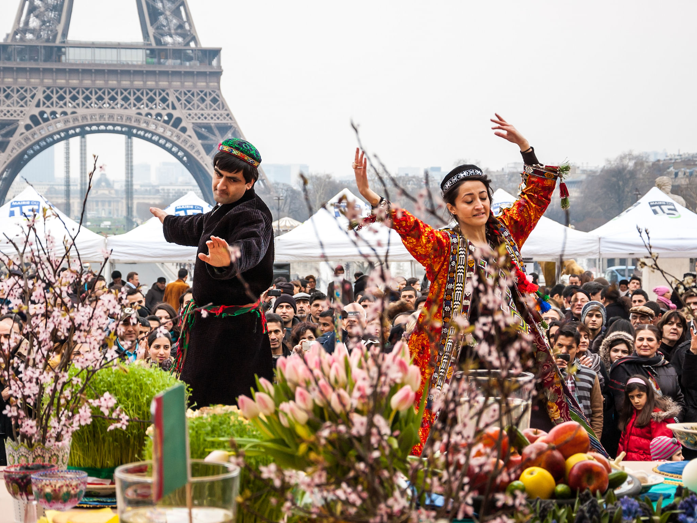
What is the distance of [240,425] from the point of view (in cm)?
162

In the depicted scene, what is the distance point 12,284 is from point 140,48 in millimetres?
49149

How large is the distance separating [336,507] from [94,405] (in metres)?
0.96

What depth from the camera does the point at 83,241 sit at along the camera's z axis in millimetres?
10538

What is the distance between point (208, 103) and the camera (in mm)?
42873

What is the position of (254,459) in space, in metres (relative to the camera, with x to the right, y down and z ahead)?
(-0.17, 0.36, 1.44)

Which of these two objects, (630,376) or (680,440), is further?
(630,376)

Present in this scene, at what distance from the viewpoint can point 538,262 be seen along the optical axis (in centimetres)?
1800

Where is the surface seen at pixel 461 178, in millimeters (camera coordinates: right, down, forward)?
(432, -319, 3012)

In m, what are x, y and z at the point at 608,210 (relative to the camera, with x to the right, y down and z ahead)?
(12.22, -2.40, 37.00)

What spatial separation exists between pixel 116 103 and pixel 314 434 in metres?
46.2

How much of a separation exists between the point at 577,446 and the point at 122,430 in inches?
42.1

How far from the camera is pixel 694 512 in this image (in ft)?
4.60

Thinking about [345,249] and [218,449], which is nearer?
[218,449]

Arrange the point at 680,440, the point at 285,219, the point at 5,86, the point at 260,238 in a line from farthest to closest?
the point at 5,86
the point at 285,219
the point at 260,238
the point at 680,440

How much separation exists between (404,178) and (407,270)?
48.0ft

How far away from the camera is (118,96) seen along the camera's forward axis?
44.6 meters

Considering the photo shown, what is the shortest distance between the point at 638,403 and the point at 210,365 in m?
2.89

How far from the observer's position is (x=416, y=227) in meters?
3.01

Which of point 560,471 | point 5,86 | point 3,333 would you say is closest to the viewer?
point 560,471

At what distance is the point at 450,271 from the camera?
3.11 metres

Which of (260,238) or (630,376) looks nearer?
(260,238)

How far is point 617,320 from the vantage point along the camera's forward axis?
256 inches
